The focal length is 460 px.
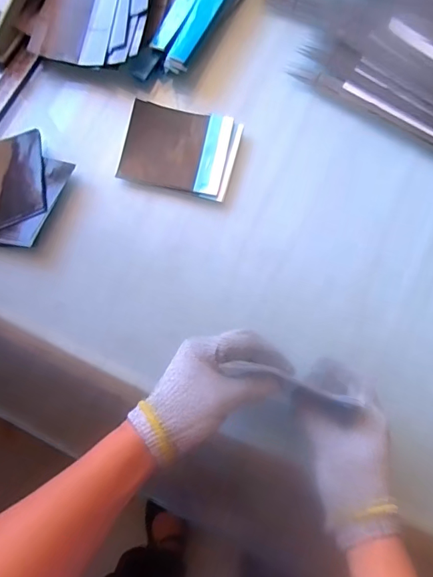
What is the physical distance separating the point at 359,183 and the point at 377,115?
95mm

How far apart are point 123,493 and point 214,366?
0.385ft

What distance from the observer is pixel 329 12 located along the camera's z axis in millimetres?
590

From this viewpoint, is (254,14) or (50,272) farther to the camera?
(254,14)

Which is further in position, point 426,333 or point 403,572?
point 426,333

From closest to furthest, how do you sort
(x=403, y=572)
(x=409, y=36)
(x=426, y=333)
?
(x=403, y=572)
(x=426, y=333)
(x=409, y=36)

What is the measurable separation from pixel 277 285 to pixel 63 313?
0.24 meters

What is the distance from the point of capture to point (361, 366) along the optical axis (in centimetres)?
49.0

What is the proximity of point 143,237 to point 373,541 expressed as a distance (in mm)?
373

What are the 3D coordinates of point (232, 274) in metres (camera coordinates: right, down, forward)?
(0.018, -0.016, 0.527)

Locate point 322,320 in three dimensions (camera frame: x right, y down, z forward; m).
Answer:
(0.117, 0.035, 0.509)

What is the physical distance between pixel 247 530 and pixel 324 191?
772mm

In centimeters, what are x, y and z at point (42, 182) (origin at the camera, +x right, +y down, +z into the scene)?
(-20.2, -12.3, 53.5)

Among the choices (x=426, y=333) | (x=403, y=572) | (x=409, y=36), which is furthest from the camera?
(x=409, y=36)

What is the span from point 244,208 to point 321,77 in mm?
202

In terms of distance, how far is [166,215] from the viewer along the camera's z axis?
1.776 ft

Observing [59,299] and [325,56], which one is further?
[325,56]

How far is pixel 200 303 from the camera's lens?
1.714 feet

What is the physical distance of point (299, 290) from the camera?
519mm

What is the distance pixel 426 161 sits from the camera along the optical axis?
0.54 meters

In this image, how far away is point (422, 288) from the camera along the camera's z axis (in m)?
0.51

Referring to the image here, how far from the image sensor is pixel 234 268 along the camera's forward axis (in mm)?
529

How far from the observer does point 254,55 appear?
58.9 cm
